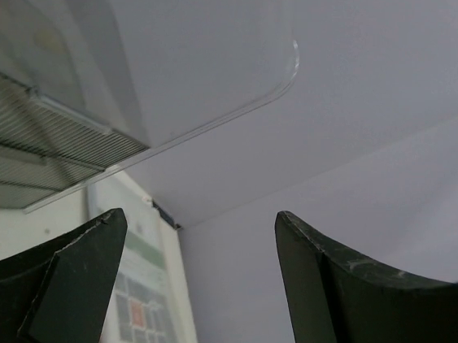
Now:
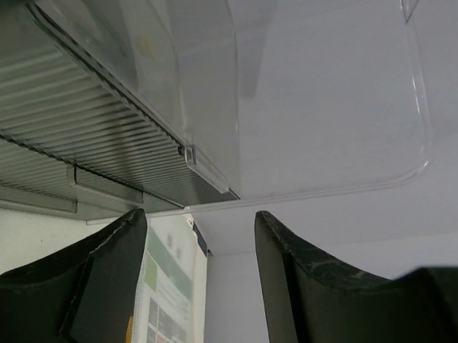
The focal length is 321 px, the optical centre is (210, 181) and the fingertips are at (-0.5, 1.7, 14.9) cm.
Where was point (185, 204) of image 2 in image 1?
[104, 166]
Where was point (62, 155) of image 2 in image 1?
out of view
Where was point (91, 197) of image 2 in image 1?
[4, 175]
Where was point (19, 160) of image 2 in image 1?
out of view
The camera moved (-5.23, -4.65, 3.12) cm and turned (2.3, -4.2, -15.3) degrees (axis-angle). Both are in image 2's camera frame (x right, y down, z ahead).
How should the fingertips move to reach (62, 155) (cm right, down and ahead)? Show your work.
Match in image 1: out of view, so can't triangulate
Depth by eye ≈ 13.6 cm
Right of the camera = (x - centre x) × depth / focal length = (62 - 210) × 13.6 / 321 = -6.3 cm
Down from the camera = (y - centre y) × depth / focal length = (155 - 181) × 13.6 / 321 = -1.1 cm
Offset = (right, down, depth) - fingertips = (-6.3, -1.1, 13.6) - (-0.5, 1.7, 14.9) = (-5.8, -2.8, -1.3) cm
Would closing now pinch that exact spot? no
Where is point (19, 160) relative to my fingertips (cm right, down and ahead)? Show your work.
Match in image 1: out of view, so can't triangulate
Depth by eye ≈ 13.5 cm
Right of the camera ≈ -8.2 cm
Down from the camera ≈ -0.9 cm
Offset = (right, down, depth) - fingertips = (-8.2, -0.9, 13.5) - (-0.5, 1.7, 14.9) = (-7.7, -2.6, -1.4) cm
Would closing now pinch that exact spot? no
